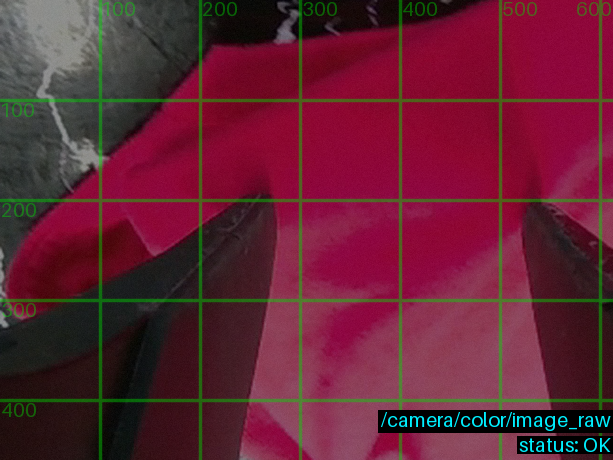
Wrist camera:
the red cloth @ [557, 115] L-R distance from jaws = Right: 3cm.
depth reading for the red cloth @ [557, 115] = 15cm.
